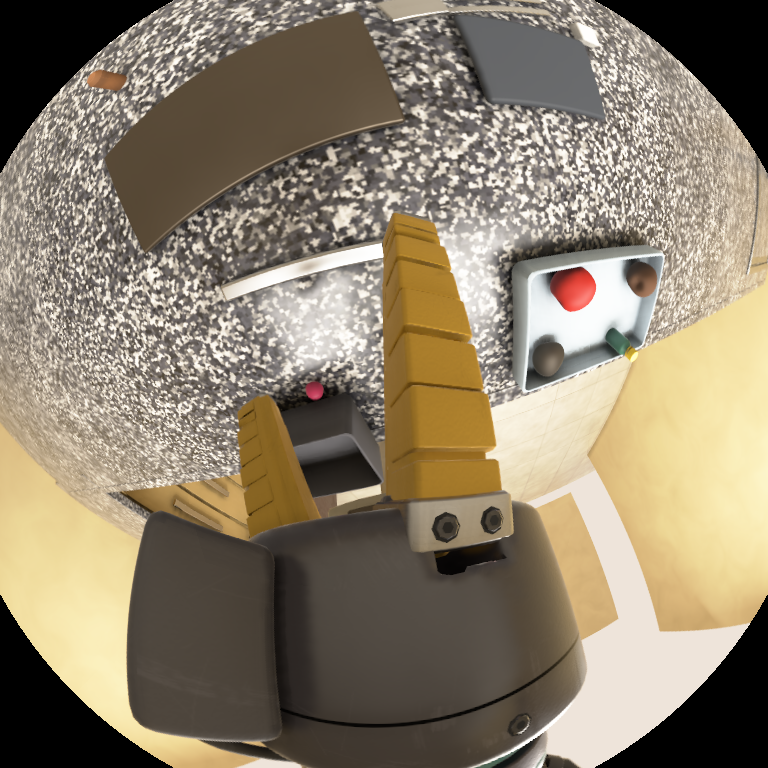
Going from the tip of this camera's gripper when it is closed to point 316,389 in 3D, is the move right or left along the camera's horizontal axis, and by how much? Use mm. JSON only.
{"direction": "left", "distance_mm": 57}

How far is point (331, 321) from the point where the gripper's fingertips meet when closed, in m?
0.097

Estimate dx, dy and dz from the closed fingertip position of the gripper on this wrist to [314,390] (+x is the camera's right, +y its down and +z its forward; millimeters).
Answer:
(-59, 16, 109)

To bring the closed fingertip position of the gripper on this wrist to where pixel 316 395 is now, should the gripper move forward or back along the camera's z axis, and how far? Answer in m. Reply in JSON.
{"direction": "forward", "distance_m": 0.109}

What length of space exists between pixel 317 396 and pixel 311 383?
0.56 inches

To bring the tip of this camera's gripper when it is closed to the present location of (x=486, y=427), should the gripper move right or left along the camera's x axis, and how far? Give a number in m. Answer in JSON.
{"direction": "right", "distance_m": 0.027}

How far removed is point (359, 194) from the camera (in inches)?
6.03

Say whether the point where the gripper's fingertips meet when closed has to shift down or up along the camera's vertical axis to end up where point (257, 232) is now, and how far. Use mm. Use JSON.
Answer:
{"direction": "up", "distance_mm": 104}

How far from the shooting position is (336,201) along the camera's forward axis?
155 millimetres

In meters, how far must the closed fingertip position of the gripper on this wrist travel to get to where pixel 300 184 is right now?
0.139

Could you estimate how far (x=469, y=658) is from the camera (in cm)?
2.0

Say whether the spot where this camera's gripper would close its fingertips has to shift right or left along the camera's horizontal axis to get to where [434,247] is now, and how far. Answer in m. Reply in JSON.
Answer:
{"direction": "right", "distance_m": 0.024}

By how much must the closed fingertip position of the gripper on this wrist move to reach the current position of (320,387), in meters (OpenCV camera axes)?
(-0.054, 0.013, 0.113)

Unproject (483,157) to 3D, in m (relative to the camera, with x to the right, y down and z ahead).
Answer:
(0.075, -0.170, 0.136)

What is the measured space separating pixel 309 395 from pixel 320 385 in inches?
0.58

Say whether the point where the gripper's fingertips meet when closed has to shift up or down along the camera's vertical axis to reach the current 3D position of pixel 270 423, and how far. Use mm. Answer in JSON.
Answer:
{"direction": "down", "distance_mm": 29}

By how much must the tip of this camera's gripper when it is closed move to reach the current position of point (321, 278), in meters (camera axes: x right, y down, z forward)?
(-0.041, -0.073, 0.052)

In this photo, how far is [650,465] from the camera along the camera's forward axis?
153.3 centimetres

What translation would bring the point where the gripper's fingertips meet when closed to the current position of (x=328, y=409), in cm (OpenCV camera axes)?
(-4.6, 3.5, 11.3)

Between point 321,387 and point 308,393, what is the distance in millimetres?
14
